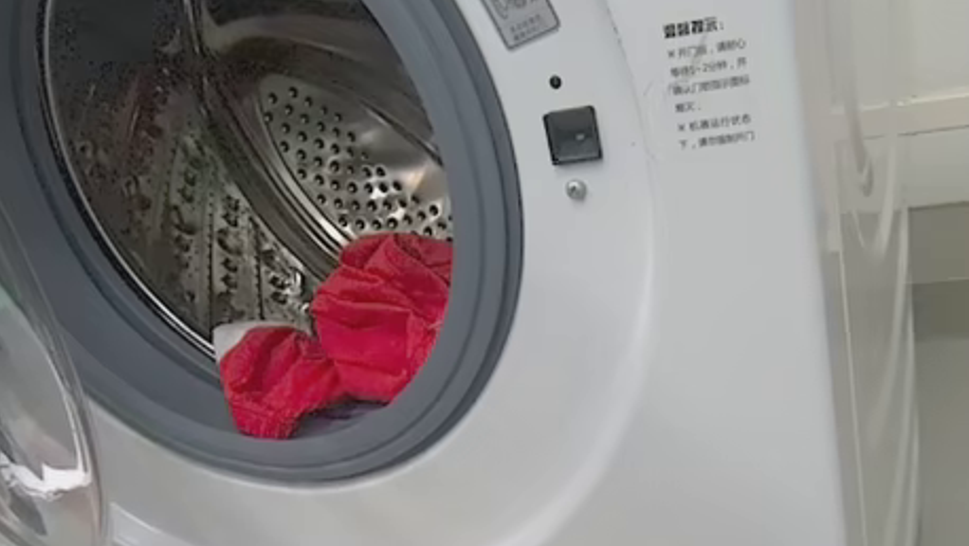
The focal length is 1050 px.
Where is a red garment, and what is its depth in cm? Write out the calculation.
Position in the image: (384, 293)
Opposite edges: (345, 390), (408, 236)
Size in pixels = √((408 − 345)² + (390 − 236)²) = 166 px
Physical size ≈ 9.5 cm
Depth = focal length × physical size / size in pixels = 1050 × 9.5 / 166 = 60.1 cm
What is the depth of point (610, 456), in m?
0.47
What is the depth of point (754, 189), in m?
0.38
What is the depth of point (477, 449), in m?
0.51
